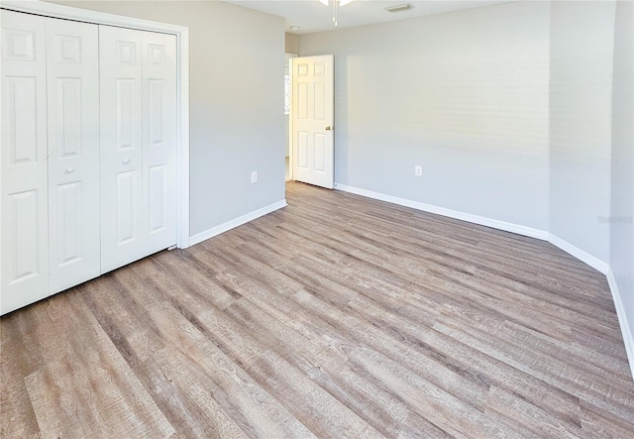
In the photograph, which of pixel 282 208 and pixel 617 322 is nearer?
pixel 617 322

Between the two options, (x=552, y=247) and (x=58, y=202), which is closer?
(x=58, y=202)

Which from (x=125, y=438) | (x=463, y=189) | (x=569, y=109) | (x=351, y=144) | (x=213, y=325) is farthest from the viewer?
(x=351, y=144)

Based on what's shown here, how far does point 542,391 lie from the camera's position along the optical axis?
1810 millimetres

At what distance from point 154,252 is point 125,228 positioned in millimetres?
374

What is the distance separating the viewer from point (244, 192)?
422 cm

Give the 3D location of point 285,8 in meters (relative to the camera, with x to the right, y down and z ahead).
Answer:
(-0.32, -2.18, 3.99)

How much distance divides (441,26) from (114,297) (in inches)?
164

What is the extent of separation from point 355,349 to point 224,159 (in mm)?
2466

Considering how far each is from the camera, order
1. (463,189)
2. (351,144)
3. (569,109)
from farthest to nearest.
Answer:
(351,144) → (463,189) → (569,109)

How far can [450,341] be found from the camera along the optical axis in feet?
7.21

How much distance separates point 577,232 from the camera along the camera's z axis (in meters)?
3.38

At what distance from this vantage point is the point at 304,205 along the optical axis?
497 cm

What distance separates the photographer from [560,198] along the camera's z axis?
358 cm

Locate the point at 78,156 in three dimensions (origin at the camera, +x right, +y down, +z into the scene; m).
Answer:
(-1.60, -0.43, 2.60)

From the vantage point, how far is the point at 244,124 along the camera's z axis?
13.3 ft

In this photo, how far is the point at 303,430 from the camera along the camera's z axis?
1.58m

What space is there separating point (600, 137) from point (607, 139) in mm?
69

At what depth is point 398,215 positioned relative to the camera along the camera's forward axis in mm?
4625

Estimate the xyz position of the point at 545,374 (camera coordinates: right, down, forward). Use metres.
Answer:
(1.14, 0.77, 1.93)

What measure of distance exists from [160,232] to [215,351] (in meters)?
1.61

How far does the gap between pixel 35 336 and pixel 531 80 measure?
440 cm

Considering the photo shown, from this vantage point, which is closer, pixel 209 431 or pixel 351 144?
pixel 209 431
